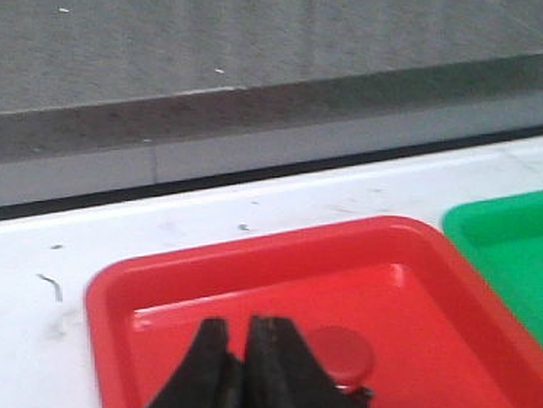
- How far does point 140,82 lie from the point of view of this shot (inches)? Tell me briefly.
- Along the camera's viewing axis, point 140,82 is 22.6 in out.
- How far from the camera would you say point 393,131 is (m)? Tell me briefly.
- Point 393,131 sits 0.650 m from the camera.
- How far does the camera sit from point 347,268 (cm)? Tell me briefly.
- In this image, the depth of point 347,268 is roughly 53.3 cm.
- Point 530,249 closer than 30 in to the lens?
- Yes.
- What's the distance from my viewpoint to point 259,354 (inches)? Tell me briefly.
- Point 259,354 sits 4.3 in from the camera.
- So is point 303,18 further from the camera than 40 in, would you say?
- No.
